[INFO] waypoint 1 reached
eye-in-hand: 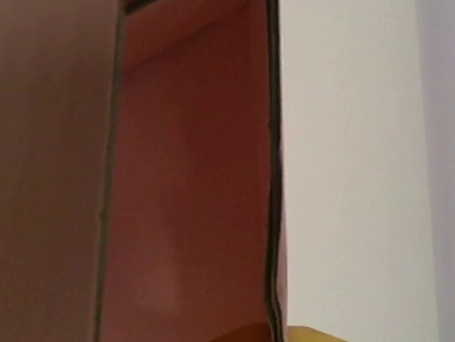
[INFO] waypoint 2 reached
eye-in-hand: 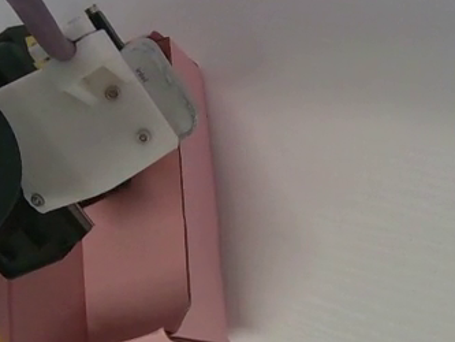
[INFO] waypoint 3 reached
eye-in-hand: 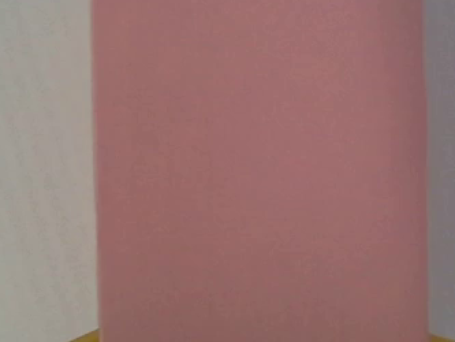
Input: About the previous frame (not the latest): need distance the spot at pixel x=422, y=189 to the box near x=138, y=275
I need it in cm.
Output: The spot at pixel x=422, y=189 and the box near x=138, y=275 sit about 15.6 centimetres from each other.
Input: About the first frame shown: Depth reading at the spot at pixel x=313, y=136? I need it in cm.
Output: The z-distance from the camera to the spot at pixel x=313, y=136 is 31.7 centimetres.
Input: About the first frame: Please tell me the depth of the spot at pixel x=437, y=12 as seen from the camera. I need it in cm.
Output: Relative to the camera, the spot at pixel x=437, y=12 sits at a depth of 50.3 centimetres.
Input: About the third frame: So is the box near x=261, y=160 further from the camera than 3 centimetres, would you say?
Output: Yes.
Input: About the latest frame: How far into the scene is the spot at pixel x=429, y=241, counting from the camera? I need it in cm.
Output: The spot at pixel x=429, y=241 has a depth from the camera of 17.4 centimetres.
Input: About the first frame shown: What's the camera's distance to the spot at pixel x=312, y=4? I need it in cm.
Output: Looking through the camera, the spot at pixel x=312, y=4 is about 31.0 centimetres away.
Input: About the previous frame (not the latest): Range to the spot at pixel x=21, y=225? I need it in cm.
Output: The depth at the spot at pixel x=21, y=225 is 18.9 centimetres.
